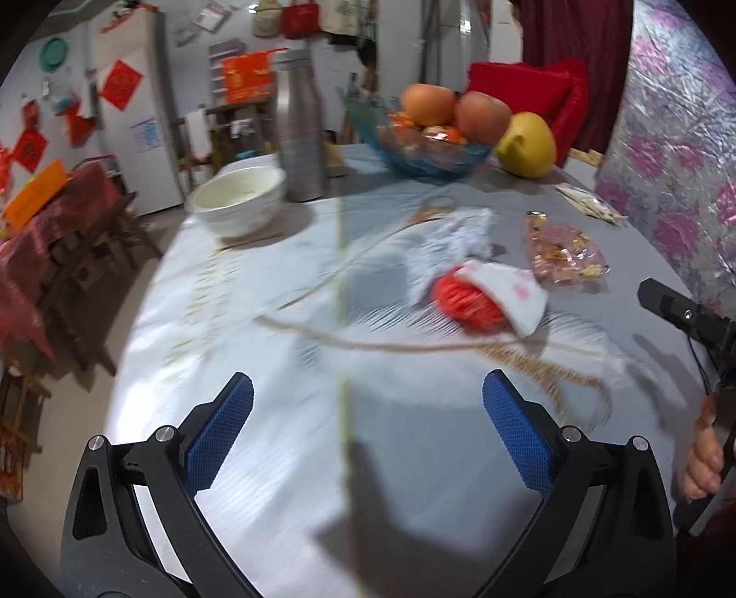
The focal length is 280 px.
(1) which is nearer, the desk at (414, 482) or the spot at pixel (169, 96)
Options: the spot at pixel (169, 96) | the desk at (414, 482)
Solution: the desk at (414, 482)
(2) I want to know how far the spot at pixel (549, 296) is from the camera.
Options: 13.7 centimetres | 23.4 centimetres
Solution: 23.4 centimetres
(3) Need to know the nearer one: the spot at pixel (199, 265) or the spot at pixel (415, 391).
Options: the spot at pixel (415, 391) | the spot at pixel (199, 265)
Solution: the spot at pixel (415, 391)
(4) How far do you reckon the desk at (414, 482) is from the spot at pixel (549, 296)?
Options: 43.4 centimetres | 91.4 centimetres | 20.6 centimetres | 9.8 centimetres
Solution: 20.6 centimetres
(5) From this vantage point, how far off is the spot at pixel (221, 191)?
Options: 30.8 centimetres | 6.7 centimetres | 14.4 centimetres | 3.1 centimetres
Solution: 30.8 centimetres
(6) So how far away from us is the spot at pixel (236, 346) in this picture?
Options: 10.6 centimetres | 19.9 centimetres | 69.7 centimetres | 37.2 centimetres
Solution: 19.9 centimetres
(7) Determine the distance from the spot at pixel (199, 265) to the spot at pixel (169, 96).
Options: 224.4 centimetres | 120.0 centimetres
Solution: 224.4 centimetres
